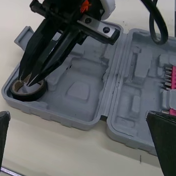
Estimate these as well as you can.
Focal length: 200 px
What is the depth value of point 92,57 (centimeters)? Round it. 30 centimeters
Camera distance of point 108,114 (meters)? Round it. 0.23 meters
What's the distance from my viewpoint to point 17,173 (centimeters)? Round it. 19 centimeters
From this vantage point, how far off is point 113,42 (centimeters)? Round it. 18 centimeters
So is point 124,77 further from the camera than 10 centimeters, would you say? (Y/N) Y
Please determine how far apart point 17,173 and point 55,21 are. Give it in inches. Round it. 6 inches
